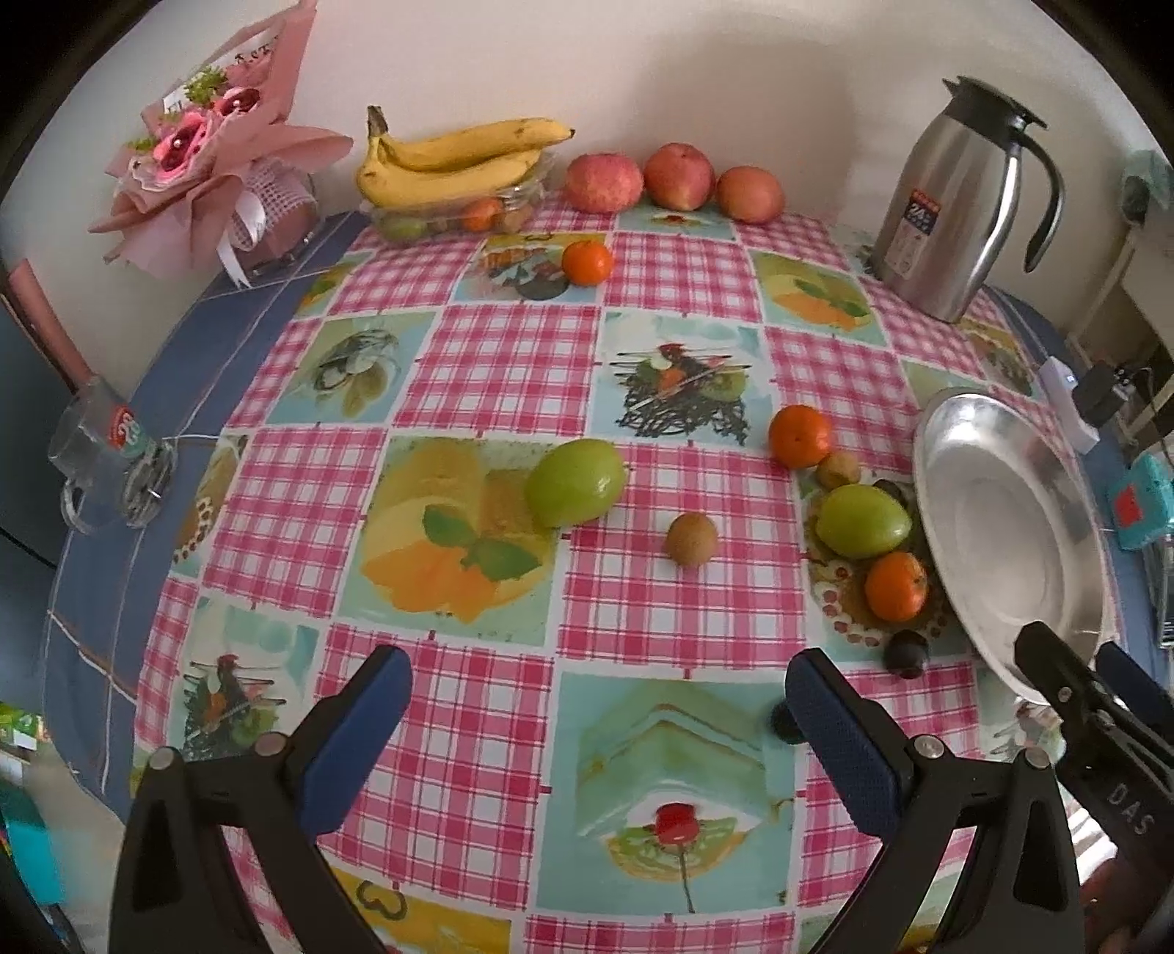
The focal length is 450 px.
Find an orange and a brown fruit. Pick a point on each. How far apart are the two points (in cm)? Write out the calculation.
Orange: at (899, 584), depth ≈ 18.2 cm
Brown fruit: at (690, 541), depth ≈ 20.4 cm
Gap in the image plane ≈ 10.7 cm
Depth gap = 20.4 - 18.2 = 2.2 cm
Total distance = sqrt(gap in the image plane^2 + depth gap^2) = sqrt(10.7^2 + 2.2^2) = 10.9 cm
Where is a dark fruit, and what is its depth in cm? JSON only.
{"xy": [907, 650], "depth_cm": 17.8}
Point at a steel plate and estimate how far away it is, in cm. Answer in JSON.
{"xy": [968, 461], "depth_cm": 24.8}
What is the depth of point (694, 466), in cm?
24.5
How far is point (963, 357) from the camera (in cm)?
30.0
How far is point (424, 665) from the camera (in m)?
0.19
